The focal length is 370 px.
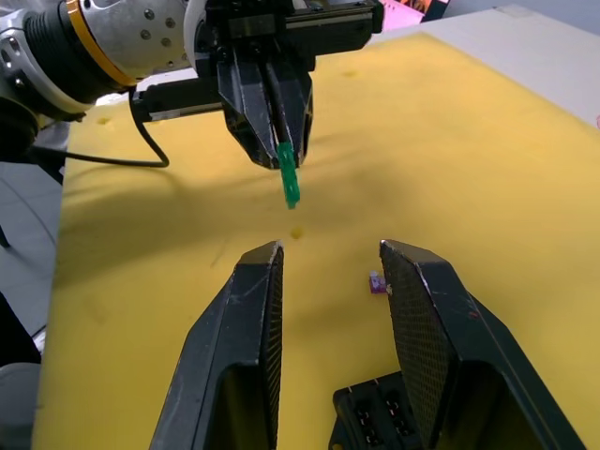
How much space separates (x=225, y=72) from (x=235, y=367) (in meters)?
0.120

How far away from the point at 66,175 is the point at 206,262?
18.9 centimetres

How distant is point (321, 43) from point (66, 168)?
308 mm

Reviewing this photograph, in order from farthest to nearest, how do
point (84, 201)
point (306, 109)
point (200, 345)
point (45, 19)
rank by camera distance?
point (84, 201), point (45, 19), point (306, 109), point (200, 345)

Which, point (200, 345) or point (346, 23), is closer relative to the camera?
point (200, 345)

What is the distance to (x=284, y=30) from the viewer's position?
151mm

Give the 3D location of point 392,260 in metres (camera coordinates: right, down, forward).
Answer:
(0.023, 0.009, 0.093)

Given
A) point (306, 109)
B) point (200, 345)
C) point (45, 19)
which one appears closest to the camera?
point (200, 345)

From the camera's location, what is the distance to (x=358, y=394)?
17.8 centimetres

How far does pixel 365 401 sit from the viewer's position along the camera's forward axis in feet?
0.579

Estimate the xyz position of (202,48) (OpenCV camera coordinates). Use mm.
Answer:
(-42, -73, 152)

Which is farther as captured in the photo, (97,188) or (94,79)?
(97,188)

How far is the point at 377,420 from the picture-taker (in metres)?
0.172

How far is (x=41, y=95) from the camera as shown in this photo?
22.8 cm

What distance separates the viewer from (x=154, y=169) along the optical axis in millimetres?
349

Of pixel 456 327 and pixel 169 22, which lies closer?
pixel 456 327

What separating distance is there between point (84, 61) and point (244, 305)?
22.7 centimetres

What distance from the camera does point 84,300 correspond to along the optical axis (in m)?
0.248

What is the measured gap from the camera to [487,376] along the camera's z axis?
60 mm

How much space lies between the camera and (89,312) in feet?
0.791

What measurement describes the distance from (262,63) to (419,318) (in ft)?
0.388

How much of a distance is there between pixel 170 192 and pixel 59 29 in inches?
5.71

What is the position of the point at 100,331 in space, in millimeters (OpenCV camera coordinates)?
(-129, 69, 231)
